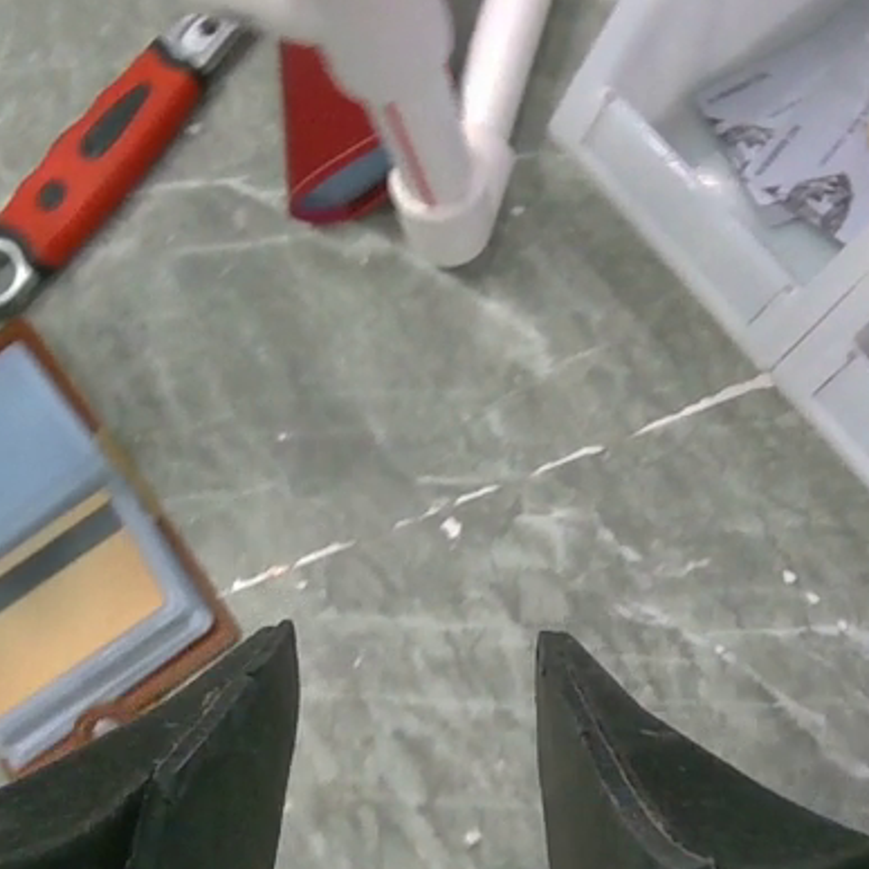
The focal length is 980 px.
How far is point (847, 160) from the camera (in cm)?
36.1
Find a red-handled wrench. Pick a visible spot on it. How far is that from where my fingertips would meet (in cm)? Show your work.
Where the fingertips would meet: at (410, 652), depth ≈ 14.9 cm
Red-handled wrench: at (104, 153), depth ≈ 39.7 cm
Ahead = object depth − fingertip depth = 39.7 − 14.9 = 24.8 cm
Right of the fingertips ≈ -13.5 cm
Down from the fingertips ≈ -17.3 cm
Total distance = √(ahead² + right² + down²) = √(24.8² + (-13.5)² + (-17.3)²) = 33.1 cm
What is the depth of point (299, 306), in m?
0.390
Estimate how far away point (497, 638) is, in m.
0.356
